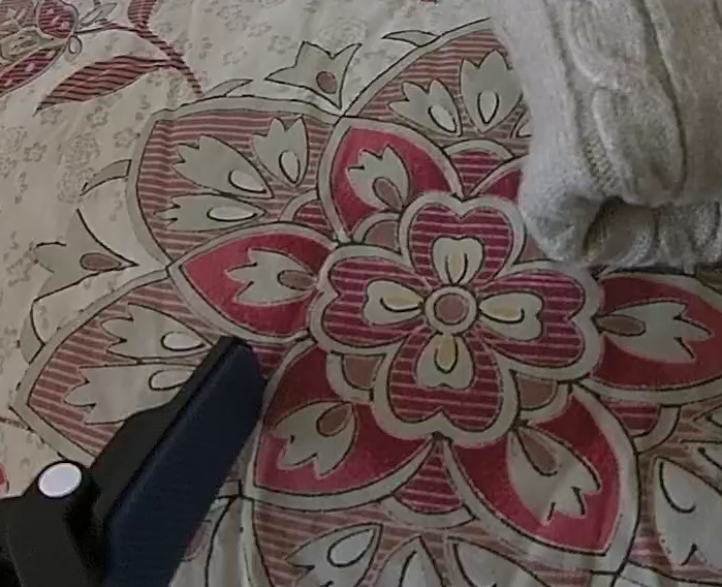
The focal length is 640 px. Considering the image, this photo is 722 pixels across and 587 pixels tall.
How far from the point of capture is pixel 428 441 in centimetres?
10.8

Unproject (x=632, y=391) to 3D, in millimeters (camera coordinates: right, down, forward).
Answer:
(46, 18, 102)

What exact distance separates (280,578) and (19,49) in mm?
195

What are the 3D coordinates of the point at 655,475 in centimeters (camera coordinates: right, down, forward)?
(4.6, 3.2, 9.5)

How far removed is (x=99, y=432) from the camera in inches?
4.88

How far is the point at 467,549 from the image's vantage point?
9.8 cm

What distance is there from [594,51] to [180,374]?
0.10m

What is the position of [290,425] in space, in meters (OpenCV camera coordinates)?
(-0.014, 0.024, 0.116)

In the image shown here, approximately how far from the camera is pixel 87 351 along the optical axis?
5.24 inches

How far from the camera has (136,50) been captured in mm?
178

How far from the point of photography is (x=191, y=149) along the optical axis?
0.500 feet

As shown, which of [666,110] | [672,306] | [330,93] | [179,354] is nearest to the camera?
[666,110]

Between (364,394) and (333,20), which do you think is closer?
(364,394)

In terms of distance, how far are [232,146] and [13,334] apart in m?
0.07

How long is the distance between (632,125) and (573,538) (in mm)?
66

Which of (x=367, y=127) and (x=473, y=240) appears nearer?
(x=473, y=240)

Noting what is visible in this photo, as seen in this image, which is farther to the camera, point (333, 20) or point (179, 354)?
point (333, 20)

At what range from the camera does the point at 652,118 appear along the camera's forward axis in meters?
0.08

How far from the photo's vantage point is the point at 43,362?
0.442 feet

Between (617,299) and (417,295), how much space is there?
37mm

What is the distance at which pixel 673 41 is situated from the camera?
8.0 centimetres

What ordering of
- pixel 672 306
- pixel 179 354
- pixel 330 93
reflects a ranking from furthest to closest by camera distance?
pixel 330 93
pixel 179 354
pixel 672 306

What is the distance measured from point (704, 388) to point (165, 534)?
0.09 metres
